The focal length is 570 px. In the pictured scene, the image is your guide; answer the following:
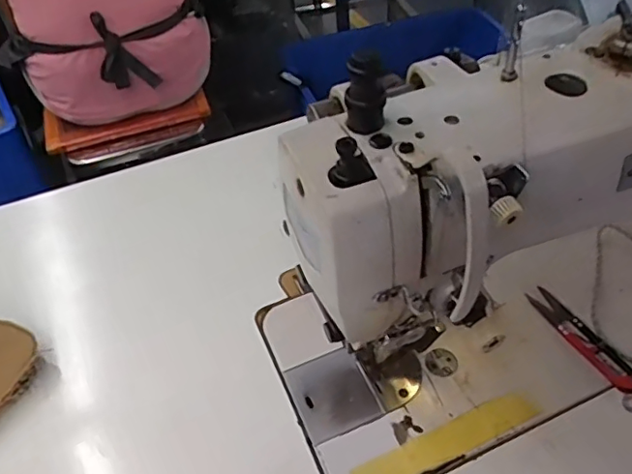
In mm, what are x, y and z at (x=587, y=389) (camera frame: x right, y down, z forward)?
(202, 113, 414)

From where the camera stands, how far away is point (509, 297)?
471mm

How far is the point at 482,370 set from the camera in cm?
42.8

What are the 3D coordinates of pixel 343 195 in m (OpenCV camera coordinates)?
(0.012, -0.019, 0.257)

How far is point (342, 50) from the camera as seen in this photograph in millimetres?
1528

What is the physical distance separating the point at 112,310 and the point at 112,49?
66.6cm

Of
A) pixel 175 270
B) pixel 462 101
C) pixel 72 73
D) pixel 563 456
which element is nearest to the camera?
pixel 462 101

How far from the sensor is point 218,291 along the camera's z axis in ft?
1.663

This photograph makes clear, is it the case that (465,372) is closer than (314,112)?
No

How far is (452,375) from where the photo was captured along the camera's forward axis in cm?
42.8

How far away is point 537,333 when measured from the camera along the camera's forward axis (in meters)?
0.448

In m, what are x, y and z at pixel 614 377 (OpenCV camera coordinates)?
(0.221, 0.105, 0.412)

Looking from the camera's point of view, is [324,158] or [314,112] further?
[314,112]

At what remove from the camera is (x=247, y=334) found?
47.3cm

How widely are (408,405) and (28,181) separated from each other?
1.041 m

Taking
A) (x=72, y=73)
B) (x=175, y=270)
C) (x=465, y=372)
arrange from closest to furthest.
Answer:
1. (x=465, y=372)
2. (x=175, y=270)
3. (x=72, y=73)

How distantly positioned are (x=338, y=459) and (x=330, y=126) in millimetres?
235

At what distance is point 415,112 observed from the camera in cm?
29.2

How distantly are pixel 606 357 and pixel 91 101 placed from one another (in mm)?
974

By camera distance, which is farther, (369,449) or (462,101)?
(369,449)

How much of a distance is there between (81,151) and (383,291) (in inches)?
39.51

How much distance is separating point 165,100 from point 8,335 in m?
0.745

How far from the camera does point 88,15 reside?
3.181 ft
